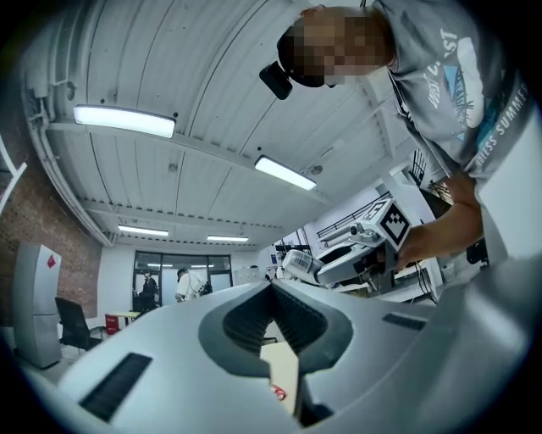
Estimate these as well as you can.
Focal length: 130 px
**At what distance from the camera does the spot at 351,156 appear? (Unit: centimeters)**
It's about 228 centimeters away.

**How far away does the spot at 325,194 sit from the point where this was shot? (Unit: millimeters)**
3427 millimeters, roughly.

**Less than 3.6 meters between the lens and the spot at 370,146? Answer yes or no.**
yes

